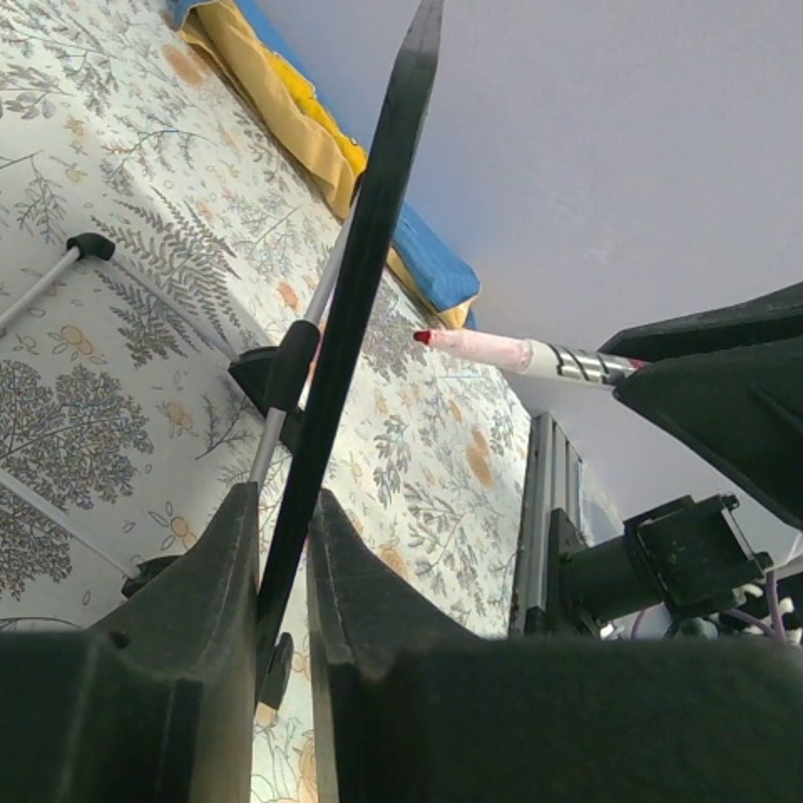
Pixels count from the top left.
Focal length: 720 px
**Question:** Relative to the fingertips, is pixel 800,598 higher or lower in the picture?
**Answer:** Lower

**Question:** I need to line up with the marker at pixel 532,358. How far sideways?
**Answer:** Right: 6.6 centimeters

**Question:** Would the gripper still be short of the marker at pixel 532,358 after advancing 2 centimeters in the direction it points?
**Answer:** Yes

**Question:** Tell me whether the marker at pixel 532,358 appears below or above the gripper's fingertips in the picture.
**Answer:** Above

